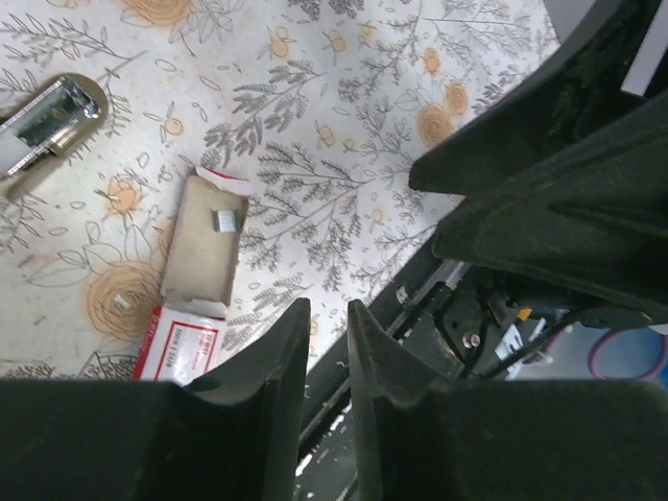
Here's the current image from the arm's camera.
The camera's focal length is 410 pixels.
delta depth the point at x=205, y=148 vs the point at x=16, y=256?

About 48 mm

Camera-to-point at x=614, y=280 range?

About 125 mm

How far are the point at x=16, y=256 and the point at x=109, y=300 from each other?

About 44 mm

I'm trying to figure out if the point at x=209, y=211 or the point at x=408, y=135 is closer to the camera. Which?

The point at x=209, y=211

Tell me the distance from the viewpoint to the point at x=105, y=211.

About 206 mm

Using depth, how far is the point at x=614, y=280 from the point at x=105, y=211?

About 222 mm

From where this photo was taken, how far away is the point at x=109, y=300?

About 206 mm

